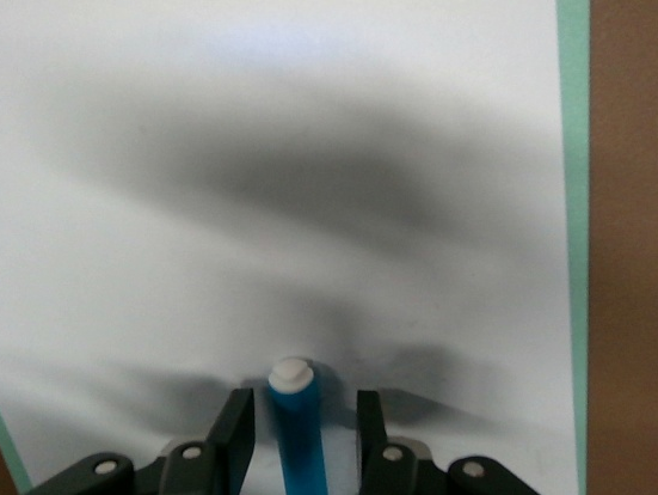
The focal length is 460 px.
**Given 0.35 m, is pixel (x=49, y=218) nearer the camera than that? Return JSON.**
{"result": true}

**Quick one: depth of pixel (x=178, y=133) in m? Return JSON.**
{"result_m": 0.142}

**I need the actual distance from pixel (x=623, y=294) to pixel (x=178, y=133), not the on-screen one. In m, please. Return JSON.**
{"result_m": 0.153}

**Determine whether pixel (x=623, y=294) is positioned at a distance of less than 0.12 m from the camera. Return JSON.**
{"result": false}

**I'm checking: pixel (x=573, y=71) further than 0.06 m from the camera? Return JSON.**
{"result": true}

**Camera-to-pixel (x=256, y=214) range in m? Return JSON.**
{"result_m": 0.148}

